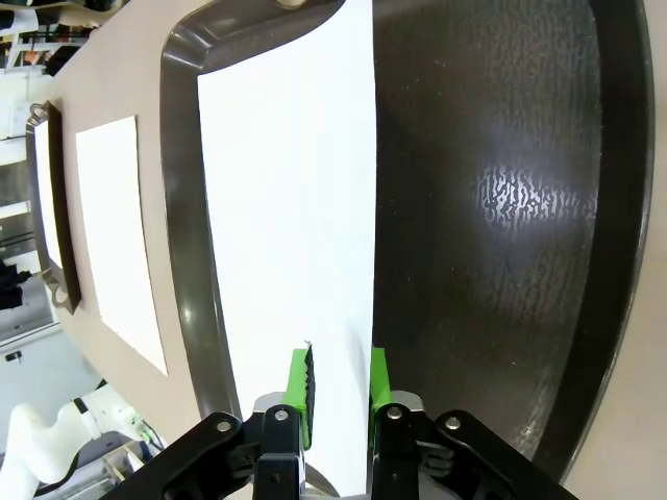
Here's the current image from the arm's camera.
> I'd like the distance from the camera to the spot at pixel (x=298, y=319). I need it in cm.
The spot at pixel (x=298, y=319) has a depth from the camera of 23.5 centimetres.
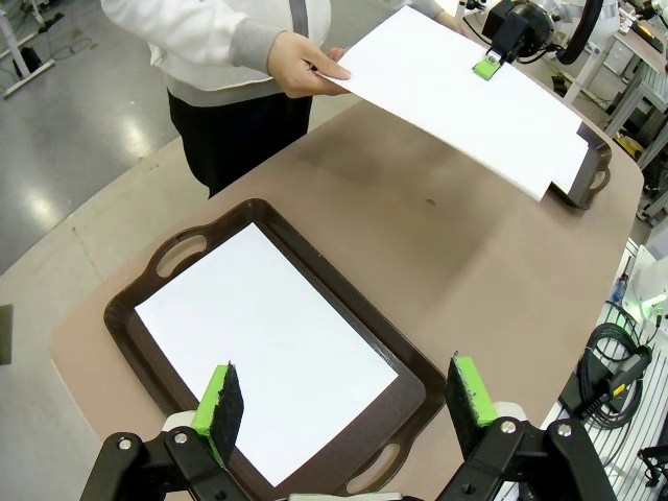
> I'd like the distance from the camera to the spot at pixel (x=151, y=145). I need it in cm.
The spot at pixel (x=151, y=145) has a depth from the camera of 170.8 centimetres.
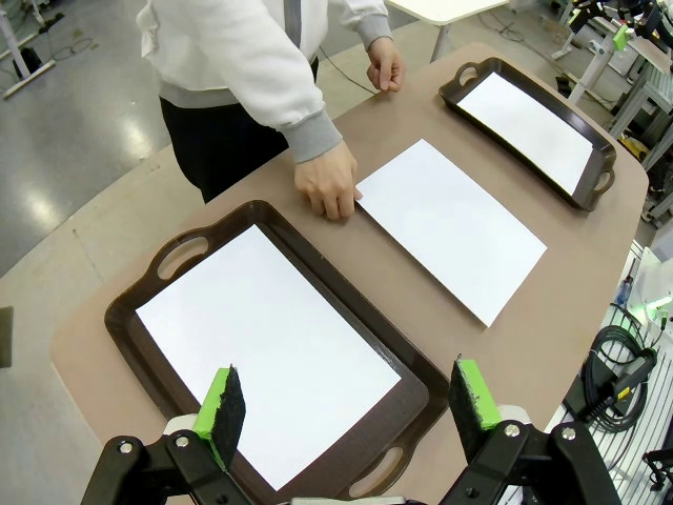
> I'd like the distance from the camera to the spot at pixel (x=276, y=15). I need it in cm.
The spot at pixel (x=276, y=15) has a depth from the camera of 50.6 centimetres.
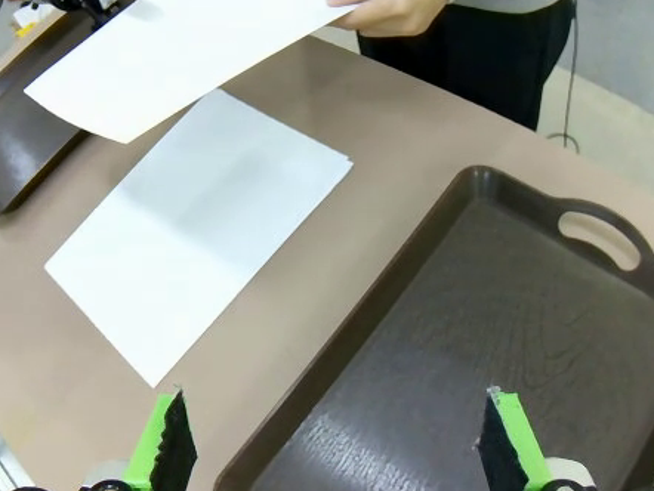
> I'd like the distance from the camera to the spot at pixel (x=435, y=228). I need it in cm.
The spot at pixel (x=435, y=228) has a depth from the camera of 47.1 centimetres.
